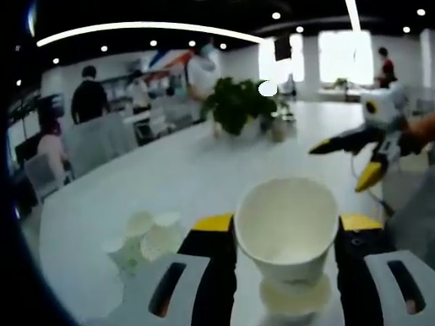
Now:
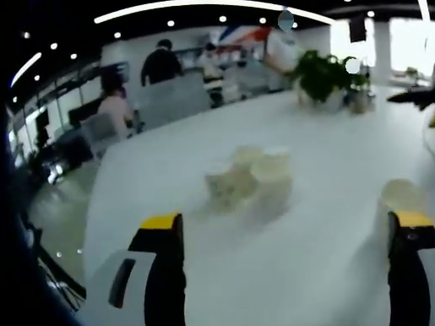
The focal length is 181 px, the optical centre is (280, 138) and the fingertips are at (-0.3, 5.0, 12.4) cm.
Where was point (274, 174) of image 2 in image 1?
[160, 249]
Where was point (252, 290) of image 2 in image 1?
out of view
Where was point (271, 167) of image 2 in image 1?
[159, 240]
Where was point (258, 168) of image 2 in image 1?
[148, 242]
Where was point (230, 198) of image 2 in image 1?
[134, 271]
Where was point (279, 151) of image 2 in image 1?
[167, 220]
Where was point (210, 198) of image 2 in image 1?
[118, 269]
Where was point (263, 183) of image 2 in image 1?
[151, 261]
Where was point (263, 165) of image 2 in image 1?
[153, 239]
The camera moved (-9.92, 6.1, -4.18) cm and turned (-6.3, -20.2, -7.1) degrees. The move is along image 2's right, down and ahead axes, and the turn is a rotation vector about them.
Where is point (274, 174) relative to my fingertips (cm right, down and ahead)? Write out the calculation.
In image 1: (160, 249)
Lens distortion: too large to triangulate
Depth by eye: about 27.9 cm
Right of the camera = (x - centre x) * depth / focal length = (274 - 280) * 27.9 / 181 = -0.9 cm
Down from the camera = (y - centre y) * depth / focal length = (174 - 138) * 27.9 / 181 = 5.5 cm
From the fingertips = (right, down, depth) - fingertips = (-0.9, 5.5, 27.9) - (-0.3, 5.0, 12.4) = (-0.6, 0.5, 15.5) cm
Between the fingers? no
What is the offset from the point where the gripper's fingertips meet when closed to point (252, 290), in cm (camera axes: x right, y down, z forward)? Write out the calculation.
In image 1: out of view, so can't triangulate
Depth by eye: about 16.7 cm
Right of the camera: about -3.5 cm
Down from the camera: about 19.3 cm
From the fingertips = (right, down, depth) - fingertips = (-3.5, 19.3, 16.7) - (-0.3, 5.0, 12.4) = (-3.2, 14.3, 4.3) cm
Between the fingers? no
